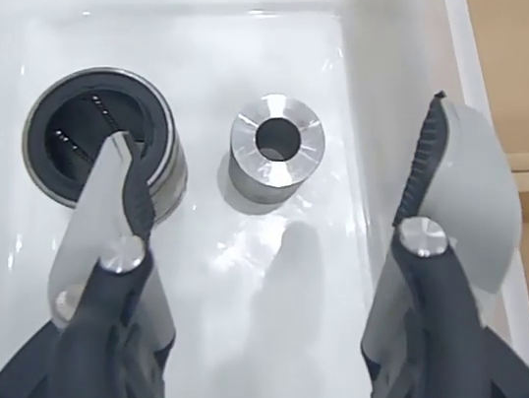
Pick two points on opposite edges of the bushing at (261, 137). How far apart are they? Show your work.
Physical span ~ 3.8 cm
Endpoints: (237, 115), (306, 180)
Span in the image = sqrt((306 - 237)**2 + (180 - 115)**2) = 95 px
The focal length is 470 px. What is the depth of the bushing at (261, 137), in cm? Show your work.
Depth = focal length * physical span / span in the image = 470 * 3.8 / 95 = 18.8 cm
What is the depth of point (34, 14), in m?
0.244
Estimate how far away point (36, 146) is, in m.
0.160
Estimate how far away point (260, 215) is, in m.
0.232
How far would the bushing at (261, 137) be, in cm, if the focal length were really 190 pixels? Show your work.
Depth = focal length * physical span / span in the image = 190 * 3.8 / 95 = 7.6 cm
